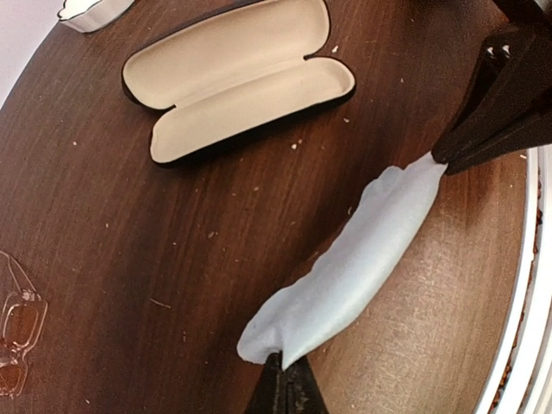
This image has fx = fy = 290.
distance from camera to pixel (175, 71): 19.3 cm
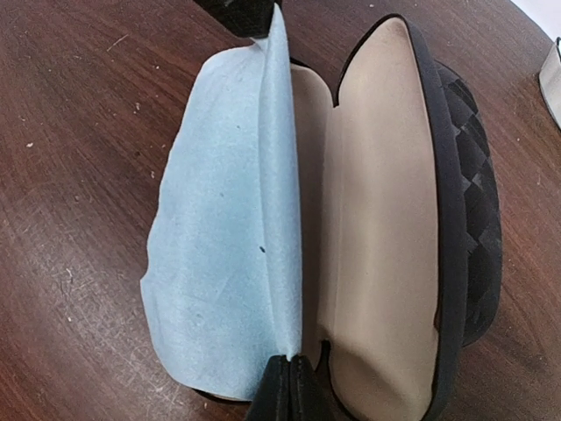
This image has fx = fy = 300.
distance from camera to pixel (125, 317): 11.7 cm
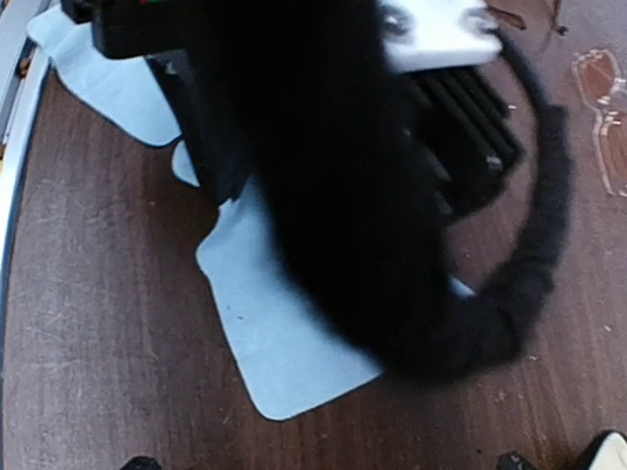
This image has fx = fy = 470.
distance from camera to pixel (514, 421): 20.2 cm
